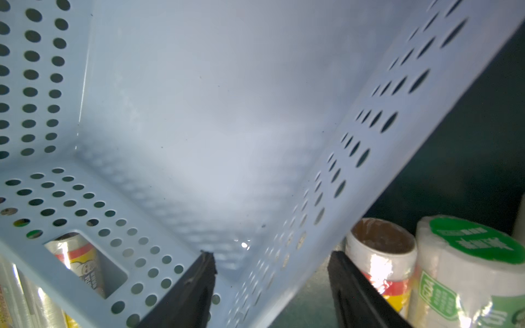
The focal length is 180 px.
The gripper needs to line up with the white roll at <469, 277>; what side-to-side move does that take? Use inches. From here, 4.0 in right.
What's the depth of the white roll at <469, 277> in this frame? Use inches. Approximately 3.6 in.
